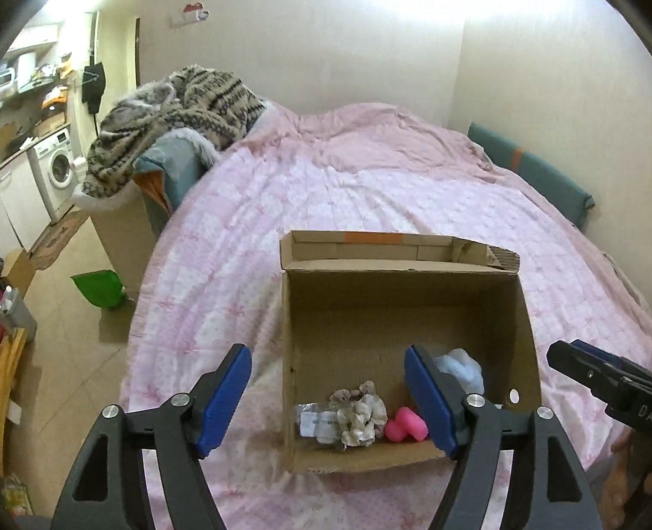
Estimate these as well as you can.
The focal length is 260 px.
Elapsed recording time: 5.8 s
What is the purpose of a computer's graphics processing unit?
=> A graphics processing unit performs many calculations in parallel, chiefly to render images and video.
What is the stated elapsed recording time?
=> The stated elapsed recording time is 5.8 seconds.
Can you tell how far pixel (x=439, y=274) is from the camera? Use cm. A rough figure will do. Don't use digits.
=> twenty-six centimetres
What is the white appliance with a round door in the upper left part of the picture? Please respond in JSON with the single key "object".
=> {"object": "washing machine"}
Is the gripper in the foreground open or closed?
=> The gripper is open.
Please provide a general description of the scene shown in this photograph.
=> The photograph shows a room in which a bed is covered with pink and white bedding, and an open cardboard box containing a few small items rests on it. Black gripper parts with blue pads appear in the foreground. A tiled floor and an area with a front-loading washing machine are visible on the left.
